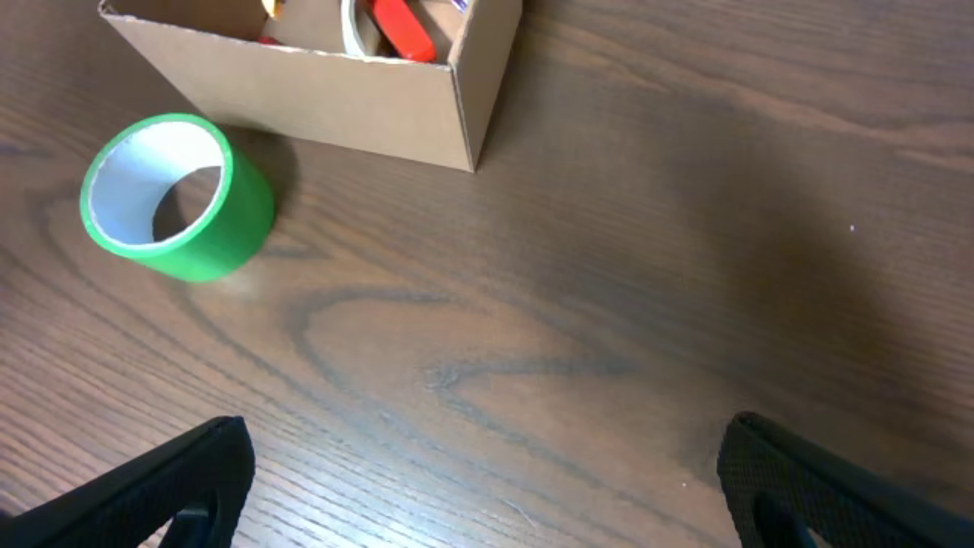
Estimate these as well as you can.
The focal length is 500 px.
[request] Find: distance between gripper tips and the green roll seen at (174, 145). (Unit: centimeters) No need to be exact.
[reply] 30cm
